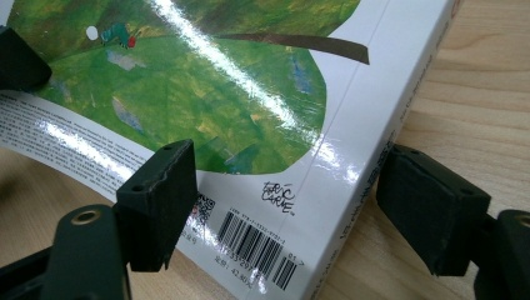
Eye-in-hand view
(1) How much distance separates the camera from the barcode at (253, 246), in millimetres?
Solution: About 83 millimetres
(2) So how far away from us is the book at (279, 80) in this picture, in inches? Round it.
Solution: About 3 inches
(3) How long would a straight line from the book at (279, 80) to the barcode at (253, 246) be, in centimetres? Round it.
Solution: About 5 centimetres
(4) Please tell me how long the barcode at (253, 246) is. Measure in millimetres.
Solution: About 20 millimetres
